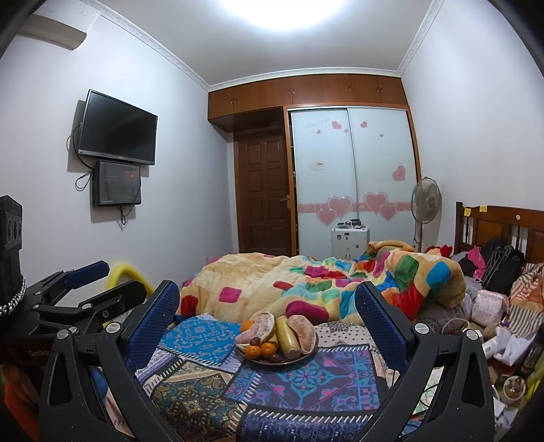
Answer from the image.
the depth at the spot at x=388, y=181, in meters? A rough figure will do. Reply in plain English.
From where the picture was taken, the spot at x=388, y=181 is about 2.0 metres away.
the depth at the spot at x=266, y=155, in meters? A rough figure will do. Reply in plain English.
From where the picture was taken, the spot at x=266, y=155 is about 3.0 metres away.
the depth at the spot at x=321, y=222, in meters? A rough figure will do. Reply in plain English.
From where the picture was taken, the spot at x=321, y=222 is about 2.3 metres away.
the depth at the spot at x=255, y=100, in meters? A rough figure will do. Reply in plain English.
From where the picture was taken, the spot at x=255, y=100 is about 2.3 metres away.
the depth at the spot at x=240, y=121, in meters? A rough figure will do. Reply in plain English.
From where the picture was taken, the spot at x=240, y=121 is about 2.6 metres away.
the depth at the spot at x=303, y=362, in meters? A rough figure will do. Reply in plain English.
From where the picture was taken, the spot at x=303, y=362 is about 0.4 metres away.
